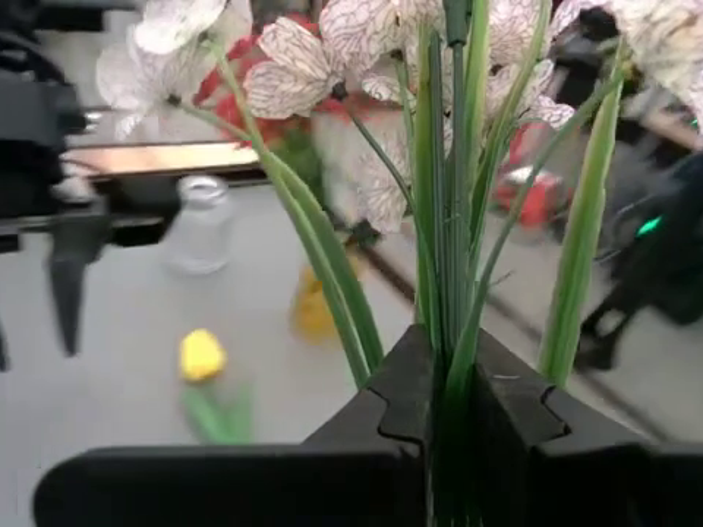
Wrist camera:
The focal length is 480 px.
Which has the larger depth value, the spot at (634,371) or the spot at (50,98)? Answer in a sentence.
Comparing the spot at (634,371) with the spot at (50,98), the object at greater depth is the spot at (634,371).
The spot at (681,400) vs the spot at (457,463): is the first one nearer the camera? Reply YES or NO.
NO
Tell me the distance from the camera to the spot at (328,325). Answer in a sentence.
The estimated depth of the spot at (328,325) from the camera is 520 mm.
